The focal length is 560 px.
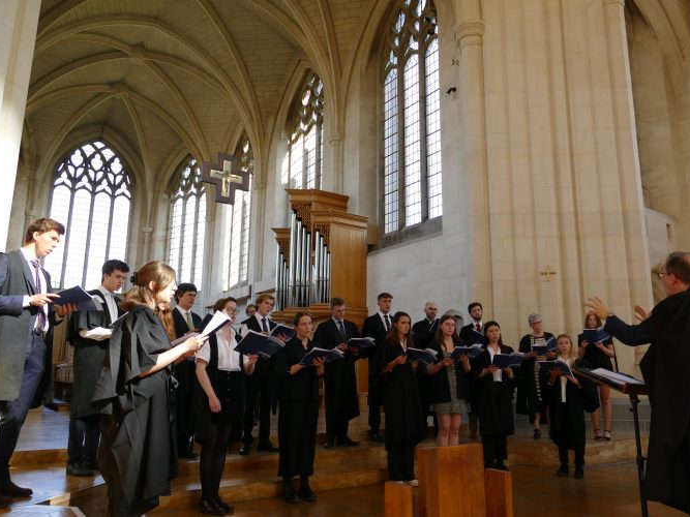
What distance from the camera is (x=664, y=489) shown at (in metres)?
2.87

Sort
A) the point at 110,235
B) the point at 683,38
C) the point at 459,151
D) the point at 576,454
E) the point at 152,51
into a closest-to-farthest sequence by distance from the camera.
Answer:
the point at 576,454
the point at 459,151
the point at 683,38
the point at 152,51
the point at 110,235

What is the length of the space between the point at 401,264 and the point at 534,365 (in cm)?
497

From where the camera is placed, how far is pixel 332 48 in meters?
14.3

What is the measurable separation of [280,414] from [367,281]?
8.06m

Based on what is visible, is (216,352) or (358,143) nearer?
(216,352)

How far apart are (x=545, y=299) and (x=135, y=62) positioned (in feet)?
55.8

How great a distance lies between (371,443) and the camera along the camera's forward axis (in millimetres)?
6346

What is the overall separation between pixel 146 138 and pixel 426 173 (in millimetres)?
14972

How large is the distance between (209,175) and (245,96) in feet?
27.5

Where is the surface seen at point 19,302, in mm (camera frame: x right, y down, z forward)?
(-1970, 266, 3434)

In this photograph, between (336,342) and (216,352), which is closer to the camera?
(216,352)

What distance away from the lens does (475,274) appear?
27.8ft

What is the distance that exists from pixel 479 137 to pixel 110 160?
19047mm

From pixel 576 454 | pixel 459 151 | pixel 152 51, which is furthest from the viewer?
pixel 152 51

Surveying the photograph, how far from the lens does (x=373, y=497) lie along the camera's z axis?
15.3 ft

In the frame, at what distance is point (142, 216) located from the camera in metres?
23.4

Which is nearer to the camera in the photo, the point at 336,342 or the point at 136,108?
the point at 336,342

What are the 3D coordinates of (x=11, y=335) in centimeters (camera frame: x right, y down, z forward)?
(-205, 47, 350)

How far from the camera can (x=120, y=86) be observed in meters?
20.6

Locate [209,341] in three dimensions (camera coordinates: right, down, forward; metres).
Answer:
(-1.01, 0.62, 4.21)

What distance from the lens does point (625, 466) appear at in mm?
5860

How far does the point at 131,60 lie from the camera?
19.1 metres
